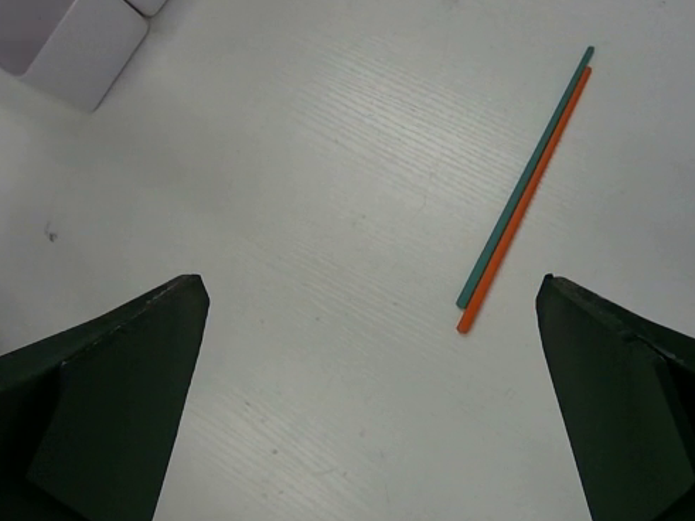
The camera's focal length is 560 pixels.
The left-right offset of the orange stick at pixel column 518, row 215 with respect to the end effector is 93 millimetres right.
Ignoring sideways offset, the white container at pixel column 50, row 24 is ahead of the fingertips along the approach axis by 305 millimetres.
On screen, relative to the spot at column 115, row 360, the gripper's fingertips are higher.
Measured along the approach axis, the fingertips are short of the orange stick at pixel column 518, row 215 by 144 millimetres.
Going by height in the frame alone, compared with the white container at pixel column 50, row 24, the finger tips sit lower.
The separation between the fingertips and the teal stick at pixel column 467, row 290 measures 208 millimetres.
